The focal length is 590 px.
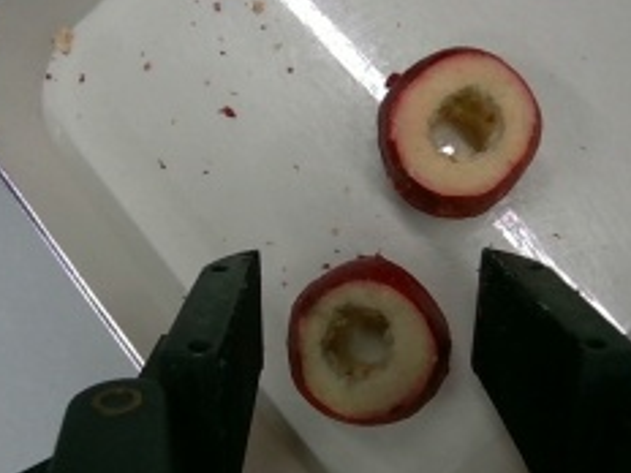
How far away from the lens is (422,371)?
0.101 meters

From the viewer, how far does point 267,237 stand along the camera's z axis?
0.130 meters

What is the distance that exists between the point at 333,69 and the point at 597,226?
0.211 feet

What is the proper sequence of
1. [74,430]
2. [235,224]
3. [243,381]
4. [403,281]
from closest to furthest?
[74,430]
[243,381]
[403,281]
[235,224]

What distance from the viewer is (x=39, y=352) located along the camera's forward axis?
0.140 m

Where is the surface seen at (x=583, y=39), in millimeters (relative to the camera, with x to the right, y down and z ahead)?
(55, -40, 122)

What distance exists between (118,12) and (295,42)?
45mm

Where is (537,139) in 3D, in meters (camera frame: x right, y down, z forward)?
(0.040, -0.017, 0.106)

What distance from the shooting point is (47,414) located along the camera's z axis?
137 millimetres

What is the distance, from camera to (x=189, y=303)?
0.274 feet

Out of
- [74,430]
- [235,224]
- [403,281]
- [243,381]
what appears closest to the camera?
[74,430]

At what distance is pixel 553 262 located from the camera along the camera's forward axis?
0.118 meters

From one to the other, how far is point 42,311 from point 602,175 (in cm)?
12.8

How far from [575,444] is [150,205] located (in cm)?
10.1

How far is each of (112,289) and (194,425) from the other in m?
0.063

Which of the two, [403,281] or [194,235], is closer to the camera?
[403,281]

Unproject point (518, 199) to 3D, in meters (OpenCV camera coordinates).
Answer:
(0.041, -0.007, 0.121)

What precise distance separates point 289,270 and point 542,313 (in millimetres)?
63

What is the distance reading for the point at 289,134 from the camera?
131 millimetres

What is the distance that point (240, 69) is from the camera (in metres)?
0.135

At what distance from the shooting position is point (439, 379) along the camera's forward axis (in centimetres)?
10.4

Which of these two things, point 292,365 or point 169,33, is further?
point 169,33

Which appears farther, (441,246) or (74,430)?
(441,246)
